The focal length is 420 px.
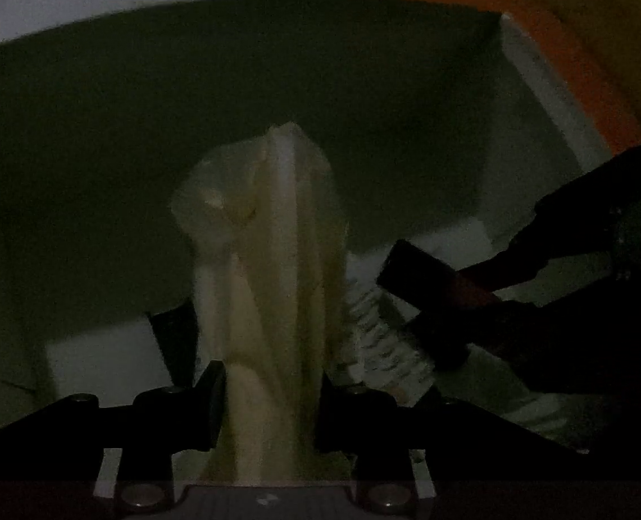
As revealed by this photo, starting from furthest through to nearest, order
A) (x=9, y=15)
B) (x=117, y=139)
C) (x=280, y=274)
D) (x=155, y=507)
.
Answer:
(x=9, y=15) → (x=117, y=139) → (x=280, y=274) → (x=155, y=507)

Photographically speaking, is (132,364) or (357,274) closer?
(132,364)

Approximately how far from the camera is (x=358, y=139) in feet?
1.02

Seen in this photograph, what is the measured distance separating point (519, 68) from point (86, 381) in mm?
328

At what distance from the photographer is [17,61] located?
12.7 centimetres

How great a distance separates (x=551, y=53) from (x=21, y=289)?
72.9 centimetres

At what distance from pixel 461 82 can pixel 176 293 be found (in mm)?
249

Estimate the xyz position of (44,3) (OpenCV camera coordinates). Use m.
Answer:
(-0.226, -0.229, 0.256)

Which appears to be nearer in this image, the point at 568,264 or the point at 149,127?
the point at 149,127

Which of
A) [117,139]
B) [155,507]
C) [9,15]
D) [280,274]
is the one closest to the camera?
[155,507]

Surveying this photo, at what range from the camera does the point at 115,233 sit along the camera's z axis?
0.752ft

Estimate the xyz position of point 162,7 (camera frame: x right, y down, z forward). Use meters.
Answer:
(-0.061, -0.106, 0.144)

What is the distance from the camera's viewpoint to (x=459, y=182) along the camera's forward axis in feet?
1.07

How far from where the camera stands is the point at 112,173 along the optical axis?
224 mm

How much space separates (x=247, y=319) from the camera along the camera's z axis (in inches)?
4.62

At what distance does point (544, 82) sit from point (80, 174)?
291 mm

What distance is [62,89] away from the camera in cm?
15.3

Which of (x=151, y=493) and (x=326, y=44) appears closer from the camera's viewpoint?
(x=151, y=493)

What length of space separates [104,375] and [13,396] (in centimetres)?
5.5

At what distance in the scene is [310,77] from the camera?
8.99 inches

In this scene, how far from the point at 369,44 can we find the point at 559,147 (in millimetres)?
135

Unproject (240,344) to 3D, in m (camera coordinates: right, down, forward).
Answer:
(-0.023, 0.024, 0.117)

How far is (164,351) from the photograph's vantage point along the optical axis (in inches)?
7.87
